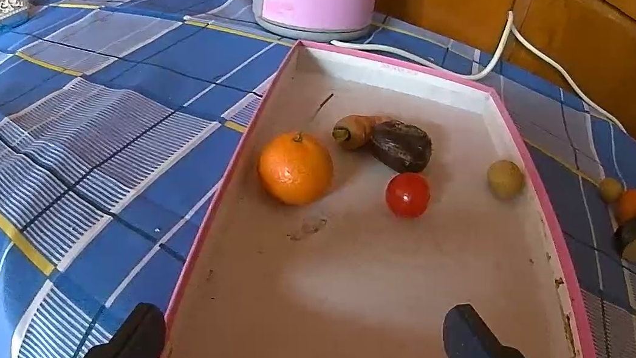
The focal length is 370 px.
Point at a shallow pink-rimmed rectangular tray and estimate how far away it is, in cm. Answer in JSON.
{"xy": [558, 256], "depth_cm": 16.8}
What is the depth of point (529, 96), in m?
0.38
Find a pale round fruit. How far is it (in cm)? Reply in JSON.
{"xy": [505, 179], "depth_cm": 22.0}
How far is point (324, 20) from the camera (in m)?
0.36
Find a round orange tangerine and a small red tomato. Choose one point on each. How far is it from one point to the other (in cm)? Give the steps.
Round orange tangerine: pixel (294, 168), depth ≈ 18.2 cm
Small red tomato: pixel (406, 194), depth ≈ 19.2 cm
Difference across the image ≈ 6.0 cm
Depth difference = 19.2 − 18.2 = 1.0 cm
Total distance = √(difference across the image² + depth difference²) = √(6.0² + 1.0²) = 6.1 cm
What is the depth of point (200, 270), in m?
0.15
